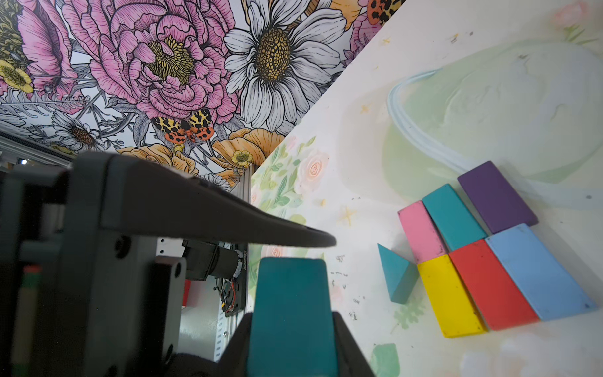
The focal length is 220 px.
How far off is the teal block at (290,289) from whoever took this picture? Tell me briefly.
I'd say 8.6 cm.
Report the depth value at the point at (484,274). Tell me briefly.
The point at (484,274) sits about 18.9 cm away.
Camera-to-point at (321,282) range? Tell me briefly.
It's about 9.0 cm away.
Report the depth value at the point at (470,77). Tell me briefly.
Approximately 27.9 cm.
